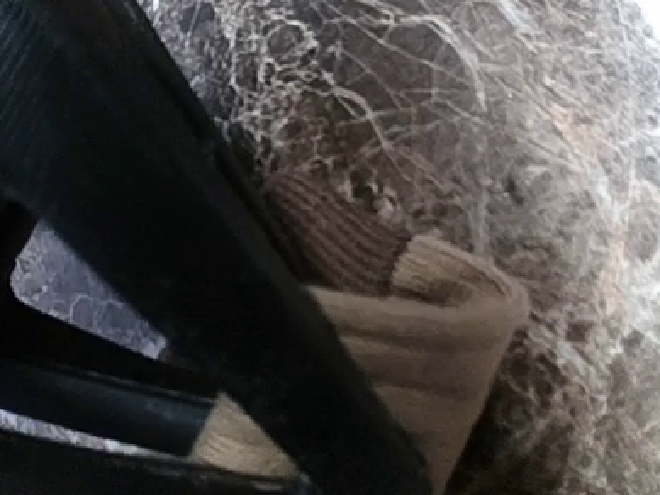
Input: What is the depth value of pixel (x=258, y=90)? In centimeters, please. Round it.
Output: around 11 cm
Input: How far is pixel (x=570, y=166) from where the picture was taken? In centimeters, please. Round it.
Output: around 8 cm
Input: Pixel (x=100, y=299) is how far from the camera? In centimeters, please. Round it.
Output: around 13 cm
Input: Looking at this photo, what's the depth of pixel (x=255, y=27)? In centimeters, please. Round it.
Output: around 11 cm
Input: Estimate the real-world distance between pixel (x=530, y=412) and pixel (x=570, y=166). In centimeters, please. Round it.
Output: around 4 cm
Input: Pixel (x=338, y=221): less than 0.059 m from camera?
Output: no
